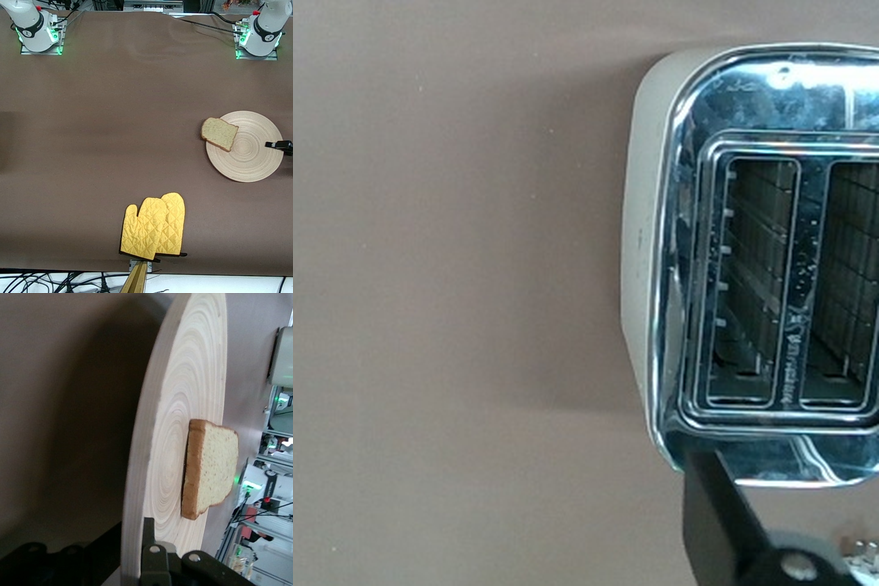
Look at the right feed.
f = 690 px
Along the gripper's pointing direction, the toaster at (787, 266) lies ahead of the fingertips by 0.203 m.
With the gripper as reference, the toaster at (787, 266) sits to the right.
